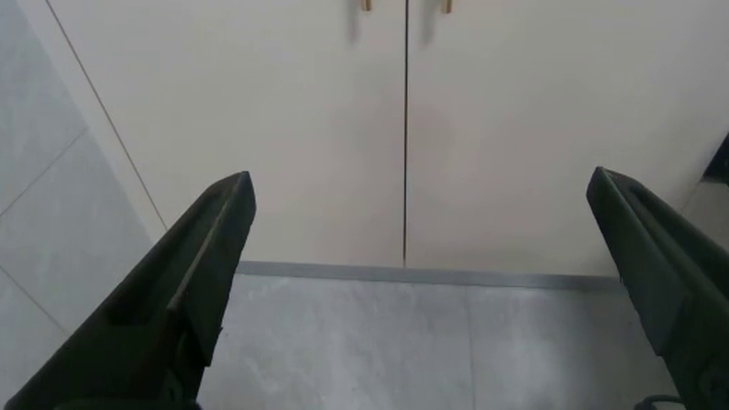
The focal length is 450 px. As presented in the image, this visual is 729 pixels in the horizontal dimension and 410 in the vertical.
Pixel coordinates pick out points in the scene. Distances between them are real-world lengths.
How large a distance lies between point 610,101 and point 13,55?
683 mm

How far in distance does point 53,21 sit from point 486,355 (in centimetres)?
78.3

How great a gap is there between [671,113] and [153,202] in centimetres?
74.1

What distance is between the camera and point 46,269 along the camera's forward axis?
0.58m

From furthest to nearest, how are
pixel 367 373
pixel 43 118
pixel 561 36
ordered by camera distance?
pixel 367 373 → pixel 43 118 → pixel 561 36

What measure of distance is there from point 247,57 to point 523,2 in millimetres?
312

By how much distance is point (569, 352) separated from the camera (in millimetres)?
775

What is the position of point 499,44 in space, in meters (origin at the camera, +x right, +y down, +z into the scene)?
(0.149, -0.177, 0.490)

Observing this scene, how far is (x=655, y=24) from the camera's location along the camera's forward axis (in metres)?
0.45

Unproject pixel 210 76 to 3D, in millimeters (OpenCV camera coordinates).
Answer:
(-186, -155, 553)

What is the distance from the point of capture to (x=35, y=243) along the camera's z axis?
1.831ft

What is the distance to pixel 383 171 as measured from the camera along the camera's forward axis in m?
0.64

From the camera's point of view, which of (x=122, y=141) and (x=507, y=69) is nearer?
(x=507, y=69)

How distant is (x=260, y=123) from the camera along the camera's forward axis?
0.60m

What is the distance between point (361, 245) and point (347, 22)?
1.235ft

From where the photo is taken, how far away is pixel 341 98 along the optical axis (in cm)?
56.0

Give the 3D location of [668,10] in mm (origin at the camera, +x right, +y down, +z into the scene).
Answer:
(313, -201, 443)

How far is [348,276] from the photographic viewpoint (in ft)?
2.93

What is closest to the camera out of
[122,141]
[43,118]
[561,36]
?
[561,36]

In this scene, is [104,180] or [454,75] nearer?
[454,75]

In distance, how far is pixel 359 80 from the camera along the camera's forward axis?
539 mm

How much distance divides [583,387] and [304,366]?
1.564ft

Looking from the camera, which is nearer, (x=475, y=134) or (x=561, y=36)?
(x=561, y=36)
